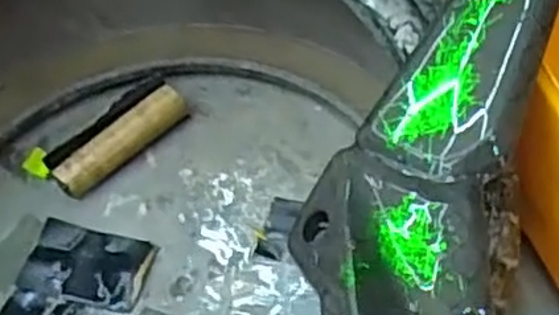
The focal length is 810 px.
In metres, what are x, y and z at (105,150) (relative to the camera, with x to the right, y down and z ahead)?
(-0.164, -0.006, 0.837)

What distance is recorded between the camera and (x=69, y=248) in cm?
81.6

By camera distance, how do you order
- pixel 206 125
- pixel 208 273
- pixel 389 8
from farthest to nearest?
pixel 206 125
pixel 208 273
pixel 389 8

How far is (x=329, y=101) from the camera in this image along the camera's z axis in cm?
85.4

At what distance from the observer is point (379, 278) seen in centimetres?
49.3

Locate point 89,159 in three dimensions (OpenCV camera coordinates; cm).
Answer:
(-17.8, 0.3, 83.5)

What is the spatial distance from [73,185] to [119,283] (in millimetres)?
108

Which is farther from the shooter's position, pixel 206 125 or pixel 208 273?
pixel 206 125

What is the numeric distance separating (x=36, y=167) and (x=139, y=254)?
5.73 inches

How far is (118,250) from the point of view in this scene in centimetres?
81.1

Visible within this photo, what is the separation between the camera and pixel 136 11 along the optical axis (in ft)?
2.884

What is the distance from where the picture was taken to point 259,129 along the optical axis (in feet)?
2.830

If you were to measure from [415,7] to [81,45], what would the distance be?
400 millimetres

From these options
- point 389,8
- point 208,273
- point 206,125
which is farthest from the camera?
point 206,125

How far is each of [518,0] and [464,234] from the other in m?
0.176

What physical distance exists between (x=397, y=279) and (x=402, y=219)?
4.1 cm

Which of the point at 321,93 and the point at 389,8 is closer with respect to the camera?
the point at 389,8

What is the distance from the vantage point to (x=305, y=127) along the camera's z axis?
0.854 meters

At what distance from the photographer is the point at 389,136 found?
1.788ft

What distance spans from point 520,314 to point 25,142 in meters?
0.522

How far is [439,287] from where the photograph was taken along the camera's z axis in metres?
0.487

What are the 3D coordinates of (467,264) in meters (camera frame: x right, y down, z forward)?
(0.116, 0.066, 0.492)
